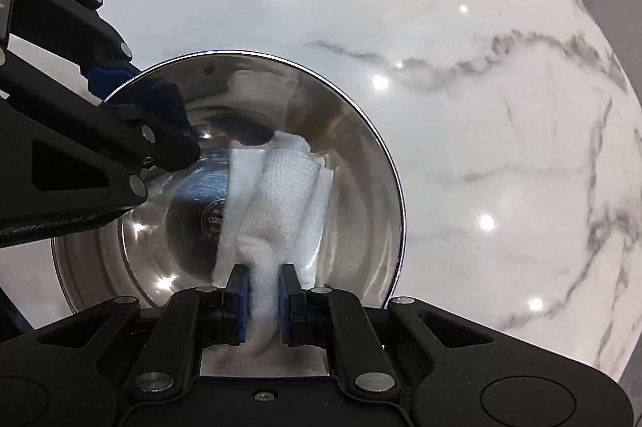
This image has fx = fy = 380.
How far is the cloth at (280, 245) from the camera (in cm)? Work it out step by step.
Physical span ≈ 3.8 cm
Opposite edges: (219, 237), (318, 250)
Span in the image = √((318 - 219)² + (250 - 237)²) = 100 px
Depth = focal length × physical span / span in the image = 380 × 3.8 / 100 = 14.4 cm
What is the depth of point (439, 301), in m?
0.21
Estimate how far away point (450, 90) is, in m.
0.22
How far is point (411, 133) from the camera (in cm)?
21.5
